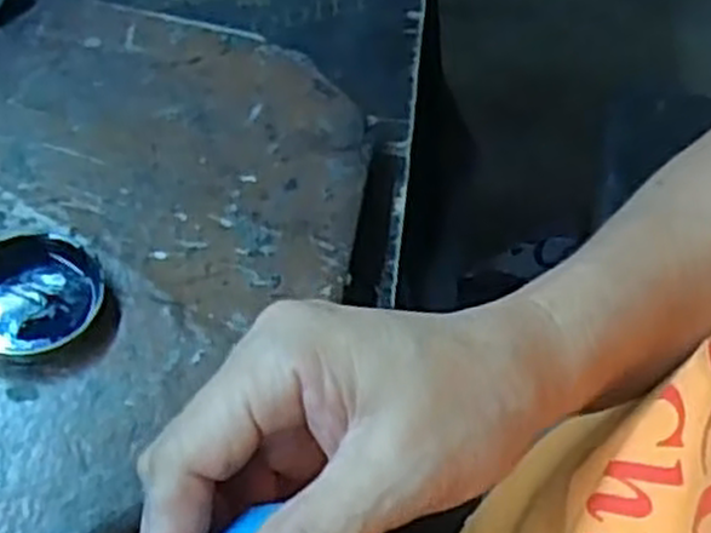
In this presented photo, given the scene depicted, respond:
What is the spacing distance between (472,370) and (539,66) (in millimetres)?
1368

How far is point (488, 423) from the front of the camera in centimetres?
23.6

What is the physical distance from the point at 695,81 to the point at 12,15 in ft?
4.493

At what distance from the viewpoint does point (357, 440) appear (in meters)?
0.231

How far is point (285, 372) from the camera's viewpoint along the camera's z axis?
23.3cm

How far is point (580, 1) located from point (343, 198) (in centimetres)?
137.9

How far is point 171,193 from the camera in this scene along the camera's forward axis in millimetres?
366

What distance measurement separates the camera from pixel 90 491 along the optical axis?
0.289 metres

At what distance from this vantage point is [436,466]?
228mm

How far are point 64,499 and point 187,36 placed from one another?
219 millimetres

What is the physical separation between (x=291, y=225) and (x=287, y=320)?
0.405 ft

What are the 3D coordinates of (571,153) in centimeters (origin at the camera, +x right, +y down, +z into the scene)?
(32.1, -16.6, 141.5)

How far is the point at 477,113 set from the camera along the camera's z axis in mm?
1427

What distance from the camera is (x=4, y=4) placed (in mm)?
452

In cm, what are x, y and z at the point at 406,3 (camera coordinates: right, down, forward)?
(2.5, -12.7, 46.8)

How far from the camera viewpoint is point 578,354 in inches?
10.36

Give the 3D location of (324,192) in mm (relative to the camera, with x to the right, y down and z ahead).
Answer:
(-12, -28, 370)
